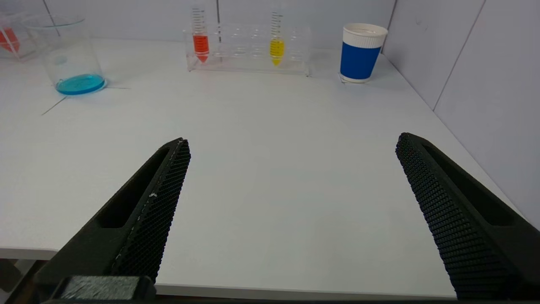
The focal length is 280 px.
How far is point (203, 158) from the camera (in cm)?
32.9
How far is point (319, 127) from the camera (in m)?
0.393
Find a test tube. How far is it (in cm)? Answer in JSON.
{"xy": [199, 51], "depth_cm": 51.9}
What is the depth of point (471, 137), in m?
0.358
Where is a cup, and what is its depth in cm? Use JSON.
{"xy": [364, 35], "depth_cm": 45.5}
